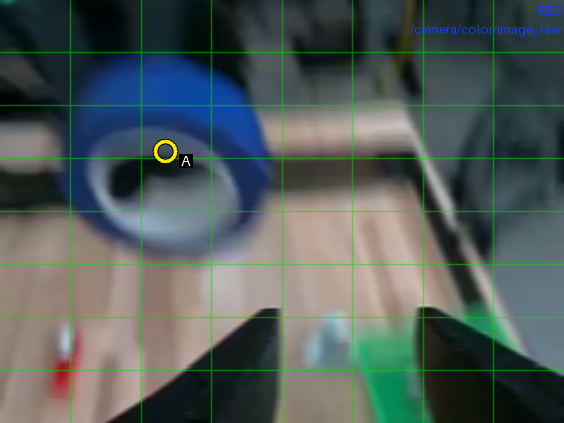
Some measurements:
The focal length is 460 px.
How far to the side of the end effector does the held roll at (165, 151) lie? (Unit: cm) Approximately 5.4 centimetres to the left.
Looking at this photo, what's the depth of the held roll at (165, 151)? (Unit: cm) About 13.8 centimetres.
